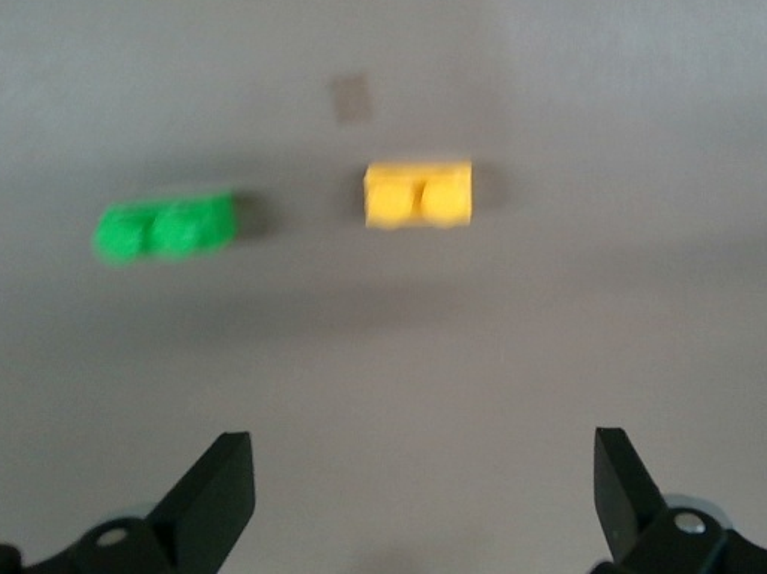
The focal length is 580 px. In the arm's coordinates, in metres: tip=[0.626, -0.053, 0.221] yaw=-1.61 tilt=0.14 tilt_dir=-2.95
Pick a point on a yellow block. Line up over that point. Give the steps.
Yellow block: pixel (406, 194)
Spot straight below the gripper: (435, 241)
Offset right in the image ≈ -0.016 m
Offset up in the image ≈ 0.038 m
Image right, in the arm's axes = (cos(yaw), sin(yaw)) = (cos(-1.61), sin(-1.61)) = (-0.039, -0.999)
Image up, in the arm's axes = (-sin(yaw), cos(yaw)) = (0.999, -0.039)
Move = offset right × image right + offset up × image up = -0.016 × (-0.039, -0.999) + 0.038 × (0.999, -0.039) = (0.039, 0.015) m
Goal = tip + move = (0.626, -0.053) + (0.039, 0.015) = (0.665, -0.038) m
Length of the move = √(0.039² + 0.015²) = 0.042 m
Lined up before the move (within 0.02 m)? 0.042 ≥ 0.02, so no
